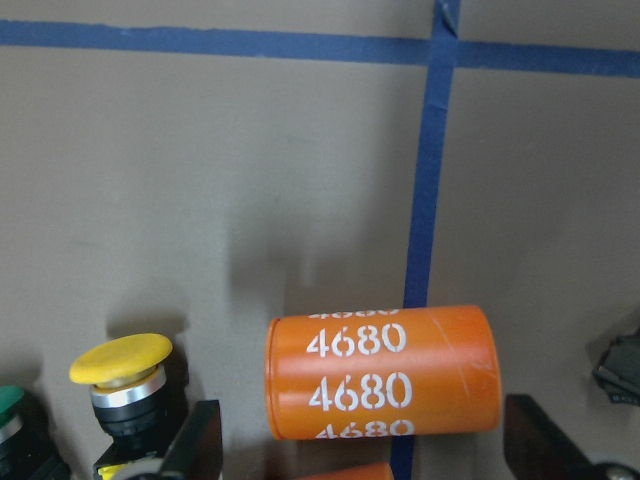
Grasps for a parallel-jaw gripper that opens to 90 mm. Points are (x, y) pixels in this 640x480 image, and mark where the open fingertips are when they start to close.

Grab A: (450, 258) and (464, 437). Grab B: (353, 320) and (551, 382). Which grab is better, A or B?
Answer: A

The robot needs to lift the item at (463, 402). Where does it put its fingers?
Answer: [[370, 263], [374, 443]]

